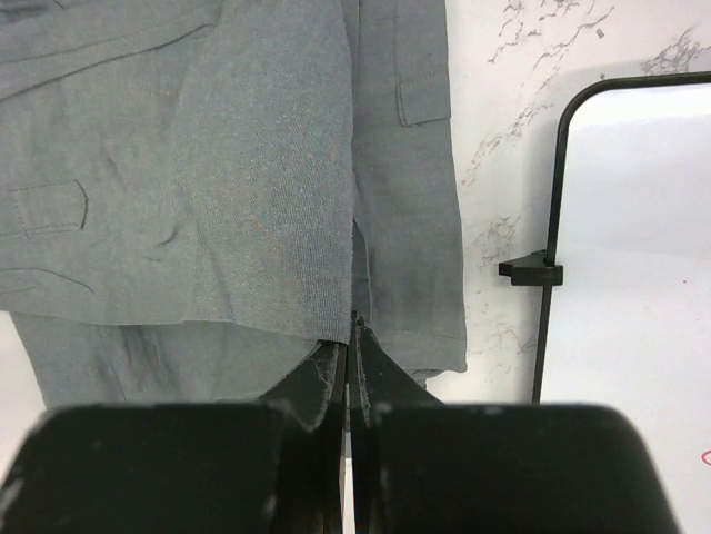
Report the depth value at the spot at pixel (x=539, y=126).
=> 29 centimeters.
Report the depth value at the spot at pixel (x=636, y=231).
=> 26 centimeters.
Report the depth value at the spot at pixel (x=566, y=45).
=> 28 centimeters.
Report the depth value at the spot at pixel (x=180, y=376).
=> 25 centimeters.
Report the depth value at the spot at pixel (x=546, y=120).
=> 29 centimeters.
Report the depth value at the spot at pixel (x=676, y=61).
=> 31 centimeters.
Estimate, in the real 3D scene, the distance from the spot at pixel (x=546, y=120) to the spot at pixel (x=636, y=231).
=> 9 centimeters.
